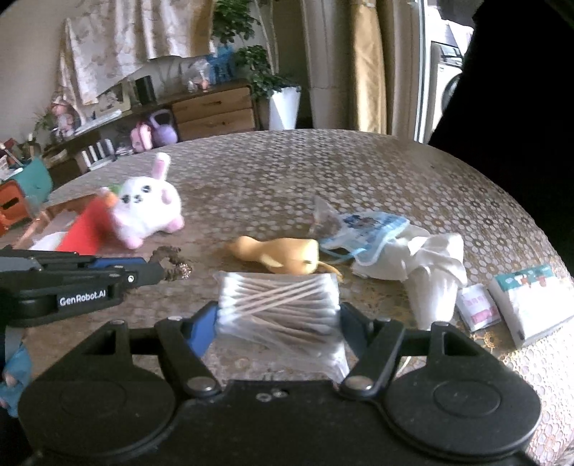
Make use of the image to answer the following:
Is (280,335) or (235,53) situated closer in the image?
(280,335)

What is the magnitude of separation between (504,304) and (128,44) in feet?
7.102

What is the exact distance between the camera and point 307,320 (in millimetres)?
128

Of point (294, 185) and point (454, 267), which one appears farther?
point (294, 185)

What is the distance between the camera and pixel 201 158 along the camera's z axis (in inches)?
22.45

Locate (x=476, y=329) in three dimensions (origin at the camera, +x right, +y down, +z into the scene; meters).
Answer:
(0.191, 0.084, 0.202)

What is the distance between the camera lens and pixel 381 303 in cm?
25.0

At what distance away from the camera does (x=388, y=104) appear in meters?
1.364

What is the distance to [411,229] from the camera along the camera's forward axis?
0.282 meters

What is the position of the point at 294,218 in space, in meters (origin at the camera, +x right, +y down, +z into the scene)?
(0.017, -0.036, 0.367)

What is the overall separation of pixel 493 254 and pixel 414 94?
1385mm

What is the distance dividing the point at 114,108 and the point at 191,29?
2.685 feet

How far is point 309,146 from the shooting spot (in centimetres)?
54.9

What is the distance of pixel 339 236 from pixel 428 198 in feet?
0.626

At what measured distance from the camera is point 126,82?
1.453m

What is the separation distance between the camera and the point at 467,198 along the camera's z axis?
0.367 metres

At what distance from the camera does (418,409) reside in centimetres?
4.3

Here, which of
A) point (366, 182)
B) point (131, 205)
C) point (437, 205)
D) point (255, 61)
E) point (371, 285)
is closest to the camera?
point (371, 285)

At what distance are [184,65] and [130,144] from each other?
0.695 meters

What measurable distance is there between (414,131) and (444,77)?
1.449 feet

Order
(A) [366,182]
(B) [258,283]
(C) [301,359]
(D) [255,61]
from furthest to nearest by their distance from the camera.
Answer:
1. (D) [255,61]
2. (A) [366,182]
3. (B) [258,283]
4. (C) [301,359]

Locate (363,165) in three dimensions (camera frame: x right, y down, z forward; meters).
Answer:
(0.151, -0.146, 0.464)
